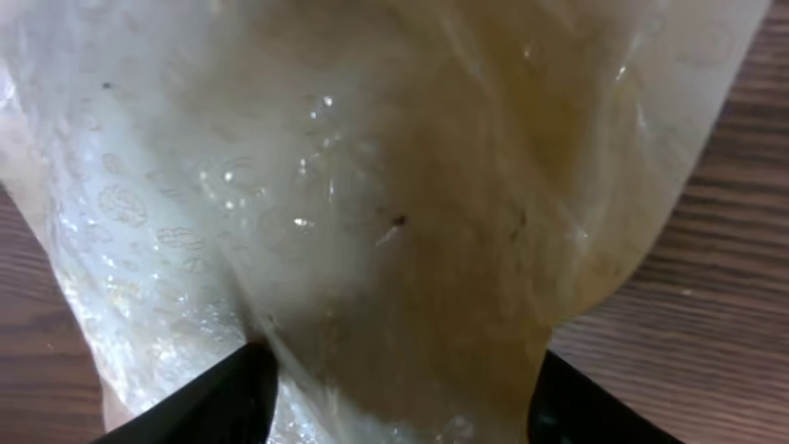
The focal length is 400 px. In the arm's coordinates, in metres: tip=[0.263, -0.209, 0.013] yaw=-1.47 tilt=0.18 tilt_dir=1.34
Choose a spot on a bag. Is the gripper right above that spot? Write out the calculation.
Bag: at (396, 222)
Where the gripper would land: (393, 358)
Gap right in the image: about -0.001 m
Gap up in the image: about 0.033 m
Image right, in the arm's axes = (cos(yaw), sin(yaw)) = (cos(-1.47), sin(-1.47)) = (0.101, -0.995)
Image up, in the arm's axes = (-sin(yaw), cos(yaw)) = (0.995, 0.101)
Move = gap right * image right + gap up * image up = -0.001 * (0.101, -0.995) + 0.033 * (0.995, 0.101) = (0.033, 0.004) m
Goal = tip + move = (0.263, -0.209) + (0.033, 0.004) = (0.296, -0.205) m
Distance to move = sqrt(0.033^2 + 0.004^2) = 0.033 m
Lined up (within 0.02 m)? 0.033 >= 0.02, so no
